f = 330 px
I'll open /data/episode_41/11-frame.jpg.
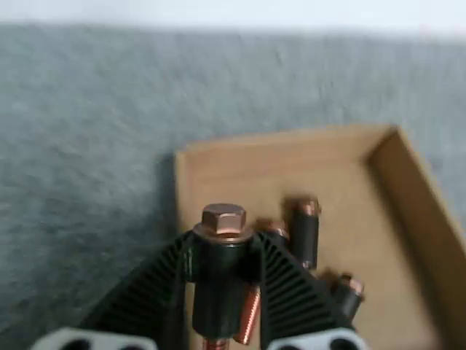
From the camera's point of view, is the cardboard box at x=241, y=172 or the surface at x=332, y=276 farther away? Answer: the cardboard box at x=241, y=172
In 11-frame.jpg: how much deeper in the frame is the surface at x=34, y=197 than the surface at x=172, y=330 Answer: 15.0 cm
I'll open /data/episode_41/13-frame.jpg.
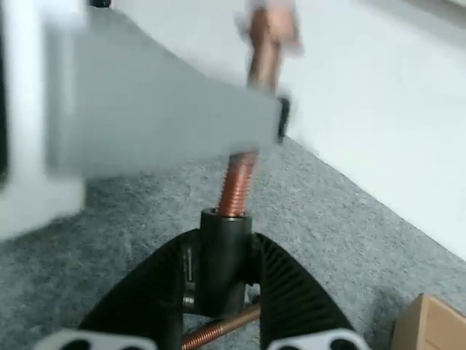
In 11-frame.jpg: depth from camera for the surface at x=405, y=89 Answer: 30.6 cm
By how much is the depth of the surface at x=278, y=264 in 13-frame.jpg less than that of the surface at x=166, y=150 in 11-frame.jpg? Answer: 15.6 cm
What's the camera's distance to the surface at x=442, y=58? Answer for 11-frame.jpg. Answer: 33.6 cm
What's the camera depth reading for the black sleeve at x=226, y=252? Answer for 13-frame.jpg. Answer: 10.8 cm
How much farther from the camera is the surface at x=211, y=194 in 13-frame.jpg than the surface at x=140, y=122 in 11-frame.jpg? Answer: 5.8 cm
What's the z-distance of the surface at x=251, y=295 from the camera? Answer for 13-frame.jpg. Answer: 25.4 cm
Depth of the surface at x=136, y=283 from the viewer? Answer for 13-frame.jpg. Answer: 9.0 cm
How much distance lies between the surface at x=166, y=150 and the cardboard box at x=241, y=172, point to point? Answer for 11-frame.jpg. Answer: 6.5 cm
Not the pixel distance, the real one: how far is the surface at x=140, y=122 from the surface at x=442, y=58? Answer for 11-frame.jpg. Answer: 30.5 cm
